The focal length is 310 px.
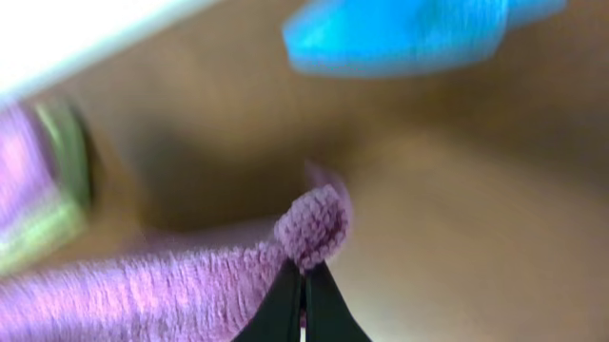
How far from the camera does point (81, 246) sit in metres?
0.425

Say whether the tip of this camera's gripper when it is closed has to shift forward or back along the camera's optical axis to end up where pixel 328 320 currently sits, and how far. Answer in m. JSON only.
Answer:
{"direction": "back", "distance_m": 0.035}

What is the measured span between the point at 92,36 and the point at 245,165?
378 millimetres

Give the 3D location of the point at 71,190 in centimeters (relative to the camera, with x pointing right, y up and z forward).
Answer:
(-30.3, -2.7, 40.3)

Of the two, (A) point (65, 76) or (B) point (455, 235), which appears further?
(A) point (65, 76)

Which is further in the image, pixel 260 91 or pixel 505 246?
pixel 260 91

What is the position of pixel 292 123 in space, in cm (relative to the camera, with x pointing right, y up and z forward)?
(-1.1, 5.7, 37.5)

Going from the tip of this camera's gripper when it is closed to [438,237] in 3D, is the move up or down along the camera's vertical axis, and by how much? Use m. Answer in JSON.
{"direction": "down", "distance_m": 0.031}

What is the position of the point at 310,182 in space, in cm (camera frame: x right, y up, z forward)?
(1.0, -1.5, 34.8)

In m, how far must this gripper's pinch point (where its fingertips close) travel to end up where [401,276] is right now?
0.235

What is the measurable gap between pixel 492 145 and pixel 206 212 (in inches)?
12.77

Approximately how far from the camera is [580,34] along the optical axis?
303 millimetres

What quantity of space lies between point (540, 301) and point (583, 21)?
276 mm

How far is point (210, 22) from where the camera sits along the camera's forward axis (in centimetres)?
46.1

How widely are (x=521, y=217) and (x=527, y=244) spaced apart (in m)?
0.025

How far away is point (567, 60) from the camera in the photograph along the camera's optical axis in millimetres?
301

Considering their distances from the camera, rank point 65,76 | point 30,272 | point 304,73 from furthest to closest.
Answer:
point 65,76 > point 30,272 > point 304,73

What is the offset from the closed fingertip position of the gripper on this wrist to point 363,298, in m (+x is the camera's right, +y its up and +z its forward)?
(0.060, -0.092, 0.208)

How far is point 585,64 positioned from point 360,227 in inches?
10.60

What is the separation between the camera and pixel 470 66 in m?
0.328

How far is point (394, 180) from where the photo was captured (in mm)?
322

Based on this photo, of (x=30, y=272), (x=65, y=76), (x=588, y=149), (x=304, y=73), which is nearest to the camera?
(x=588, y=149)

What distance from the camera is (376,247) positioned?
0.311m

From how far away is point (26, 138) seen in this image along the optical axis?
42.4 cm

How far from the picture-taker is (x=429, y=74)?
33.9 cm

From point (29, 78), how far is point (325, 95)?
559 mm

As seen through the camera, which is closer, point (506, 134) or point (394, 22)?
point (506, 134)
